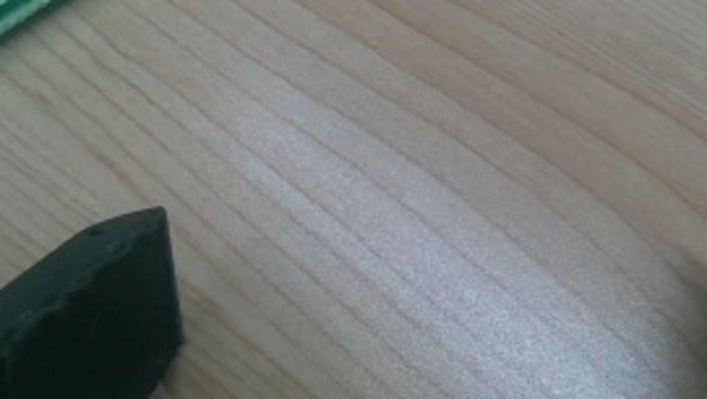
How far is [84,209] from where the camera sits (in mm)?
112

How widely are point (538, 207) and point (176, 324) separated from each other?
0.07 metres

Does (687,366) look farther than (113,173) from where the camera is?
No

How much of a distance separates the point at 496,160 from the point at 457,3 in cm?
4.2

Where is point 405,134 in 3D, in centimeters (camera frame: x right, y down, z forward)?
(1.1, -1.3, 11.4)

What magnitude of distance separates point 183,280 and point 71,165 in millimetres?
35

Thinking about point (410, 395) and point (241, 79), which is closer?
point (410, 395)

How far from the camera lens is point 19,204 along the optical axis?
11.4 cm

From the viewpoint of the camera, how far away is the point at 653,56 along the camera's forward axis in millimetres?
117

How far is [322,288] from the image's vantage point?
0.332 ft

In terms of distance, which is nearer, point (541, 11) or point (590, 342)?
point (590, 342)

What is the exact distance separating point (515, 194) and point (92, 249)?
0.234 ft

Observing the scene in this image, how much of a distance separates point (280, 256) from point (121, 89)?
2.08 inches

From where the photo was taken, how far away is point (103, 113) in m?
0.12

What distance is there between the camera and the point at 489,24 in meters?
0.12

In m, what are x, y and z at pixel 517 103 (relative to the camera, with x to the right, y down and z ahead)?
(0.034, -0.020, 0.115)

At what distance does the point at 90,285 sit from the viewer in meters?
0.07

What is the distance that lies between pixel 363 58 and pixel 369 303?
0.05 metres

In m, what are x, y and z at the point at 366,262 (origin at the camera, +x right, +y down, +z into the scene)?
(0.003, 0.011, 0.103)

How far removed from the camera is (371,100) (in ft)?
0.39

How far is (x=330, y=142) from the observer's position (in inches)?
4.50
